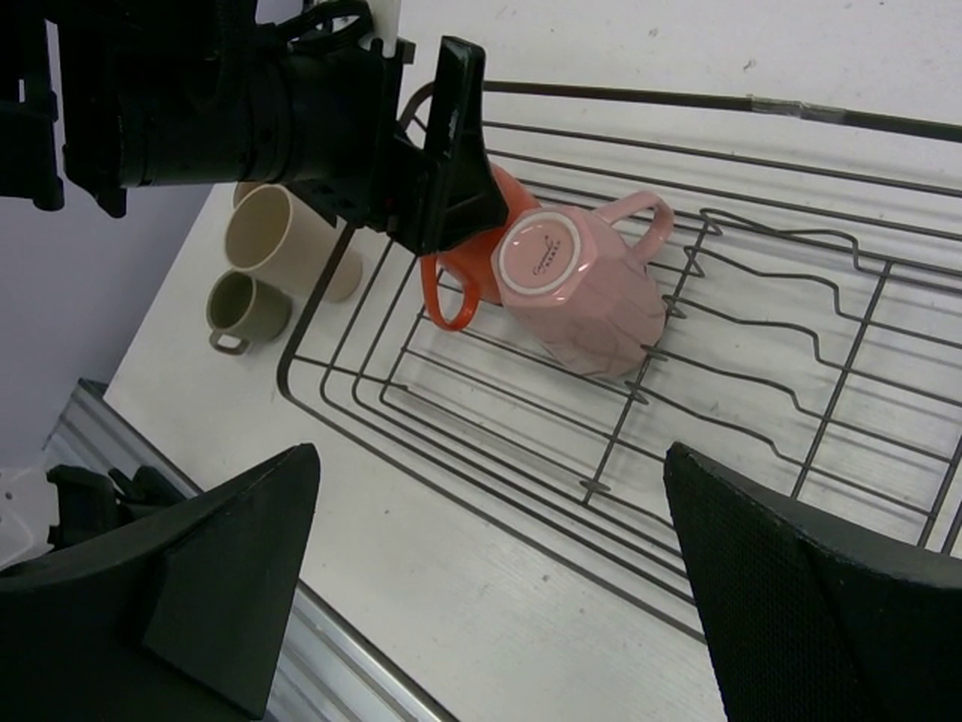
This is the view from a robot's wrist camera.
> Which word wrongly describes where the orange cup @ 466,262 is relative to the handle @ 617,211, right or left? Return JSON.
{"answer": "right"}
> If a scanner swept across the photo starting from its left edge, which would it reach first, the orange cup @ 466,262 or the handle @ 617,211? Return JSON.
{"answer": "the orange cup"}
